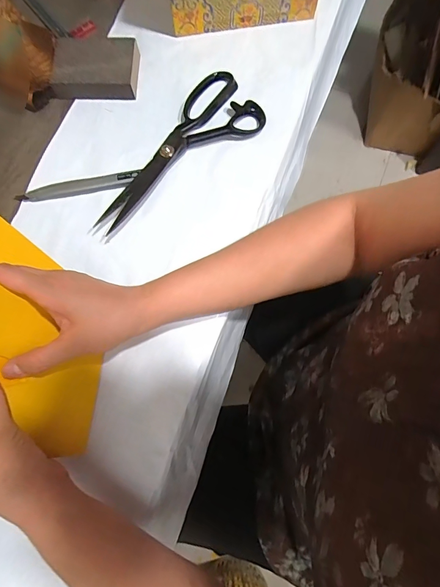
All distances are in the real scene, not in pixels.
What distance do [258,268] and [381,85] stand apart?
41.21 inches

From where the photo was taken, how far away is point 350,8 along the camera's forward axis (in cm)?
53.8

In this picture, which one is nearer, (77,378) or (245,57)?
(77,378)

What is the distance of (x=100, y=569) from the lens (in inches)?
10.27

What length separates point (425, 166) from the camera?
1.197 m

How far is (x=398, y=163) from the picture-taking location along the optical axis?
1.222 metres

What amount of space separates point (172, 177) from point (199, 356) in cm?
20.6

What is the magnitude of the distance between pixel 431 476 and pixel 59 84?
1.699ft

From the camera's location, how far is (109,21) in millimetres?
480

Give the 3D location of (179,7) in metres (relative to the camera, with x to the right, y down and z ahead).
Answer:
(-0.049, -0.345, 0.431)

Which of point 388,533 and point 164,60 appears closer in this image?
point 388,533

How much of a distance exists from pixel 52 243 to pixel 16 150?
13.6 centimetres

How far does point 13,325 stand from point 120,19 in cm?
43.2

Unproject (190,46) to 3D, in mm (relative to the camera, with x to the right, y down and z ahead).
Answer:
(-37, -318, 461)

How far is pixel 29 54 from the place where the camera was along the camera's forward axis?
461 mm

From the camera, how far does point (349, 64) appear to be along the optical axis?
1.341m

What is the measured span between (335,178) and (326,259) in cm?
97.1

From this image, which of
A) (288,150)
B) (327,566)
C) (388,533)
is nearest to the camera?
(388,533)

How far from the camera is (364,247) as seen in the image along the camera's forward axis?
0.330 m

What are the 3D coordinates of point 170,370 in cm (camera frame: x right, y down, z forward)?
(-5.0, 7.7, 36.0)

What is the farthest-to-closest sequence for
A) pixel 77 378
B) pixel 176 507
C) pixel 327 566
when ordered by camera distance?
pixel 176 507 > pixel 77 378 > pixel 327 566

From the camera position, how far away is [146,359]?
0.360 meters

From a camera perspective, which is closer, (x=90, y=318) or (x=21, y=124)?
(x=90, y=318)
